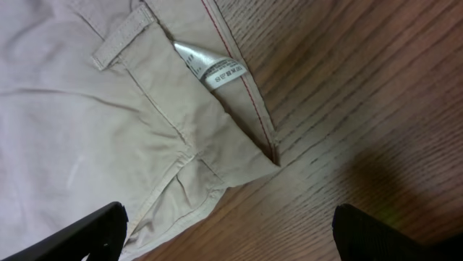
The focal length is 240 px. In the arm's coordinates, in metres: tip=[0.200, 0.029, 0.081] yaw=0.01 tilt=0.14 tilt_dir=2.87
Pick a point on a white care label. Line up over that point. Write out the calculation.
White care label: pixel (215, 69)
Spot straight below the gripper: (242, 145)
Offset right in the image ≈ -0.020 m
Offset up in the image ≈ 0.047 m
Image right, in the arm's axes = (cos(yaw), sin(yaw)) = (cos(0.01), sin(0.01)) = (1.000, 0.010)
Image up, in the arm's axes = (-sin(yaw), cos(yaw)) = (-0.010, 1.000)
Move = offset right · image right + offset up · image up = -0.020 · (1.000, 0.010) + 0.047 · (-0.010, 1.000) = (-0.020, 0.047) m
Goal = tip + move = (0.200, 0.029) + (-0.020, 0.047) = (0.180, 0.076) m
Distance to move = √((-0.020)² + 0.047²) = 0.051 m
Lined up before moving (within 0.02 m)? 0.051 ≥ 0.02, so no
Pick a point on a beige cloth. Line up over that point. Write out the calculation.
Beige cloth: pixel (119, 133)
Spot straight below the gripper: (242, 145)
Offset right in the image ≈ -0.104 m
Offset up in the image ≈ -0.009 m (measured parallel to the ground, though from here the point appears above the landing spot)
Image right, in the arm's axes = (cos(yaw), sin(yaw)) = (cos(0.01), sin(0.01)) = (1.000, 0.010)
Image up, in the arm's axes = (-sin(yaw), cos(yaw)) = (-0.010, 1.000)
Move = offset right · image right + offset up · image up = -0.104 · (1.000, 0.010) + (-0.009) · (-0.010, 1.000) = (-0.104, -0.010) m
Goal = tip + move = (0.200, 0.029) + (-0.104, -0.010) = (0.096, 0.019) m
Distance to move = √((-0.104)² + (-0.010)²) = 0.104 m
Lined up before moving (within 0.02 m)? 0.104 ≥ 0.02, so no
